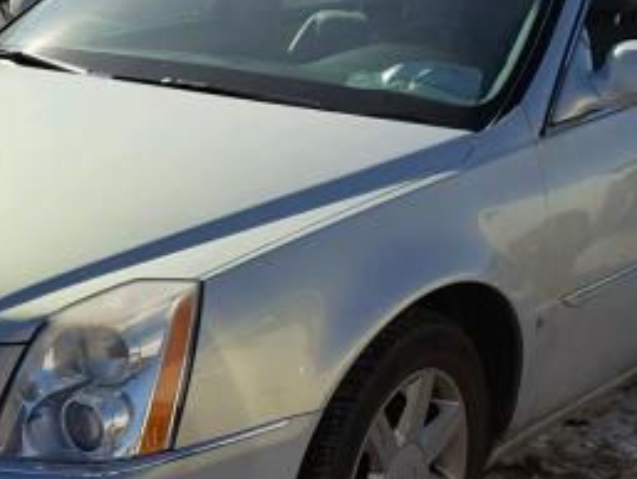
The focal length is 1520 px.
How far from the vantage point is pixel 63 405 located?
8.19ft

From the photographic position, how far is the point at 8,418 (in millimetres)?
2467

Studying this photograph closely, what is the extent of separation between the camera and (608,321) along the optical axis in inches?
148

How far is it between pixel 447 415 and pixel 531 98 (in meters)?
0.76

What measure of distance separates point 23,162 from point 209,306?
68 centimetres

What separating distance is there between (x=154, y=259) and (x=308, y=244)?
0.99ft

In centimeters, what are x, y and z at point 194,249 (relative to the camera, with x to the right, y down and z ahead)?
(-22, 2, 270)

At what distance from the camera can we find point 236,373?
8.58 feet

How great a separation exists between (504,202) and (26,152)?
1.02 meters

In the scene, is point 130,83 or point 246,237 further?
point 130,83

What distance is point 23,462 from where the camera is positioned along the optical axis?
2.46 m

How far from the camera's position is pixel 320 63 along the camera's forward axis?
3.65 meters

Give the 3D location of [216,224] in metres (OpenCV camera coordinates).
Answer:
(-0.19, -0.03, 2.78)

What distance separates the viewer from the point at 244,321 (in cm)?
263

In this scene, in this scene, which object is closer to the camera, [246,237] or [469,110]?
[246,237]

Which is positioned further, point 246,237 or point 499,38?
point 499,38

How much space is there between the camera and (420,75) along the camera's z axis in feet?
11.6

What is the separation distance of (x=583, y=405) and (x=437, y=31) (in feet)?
3.34

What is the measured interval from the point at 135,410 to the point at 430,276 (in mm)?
747

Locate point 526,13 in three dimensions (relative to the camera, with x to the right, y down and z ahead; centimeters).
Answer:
(49, -54, 364)

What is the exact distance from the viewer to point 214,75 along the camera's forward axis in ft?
11.9
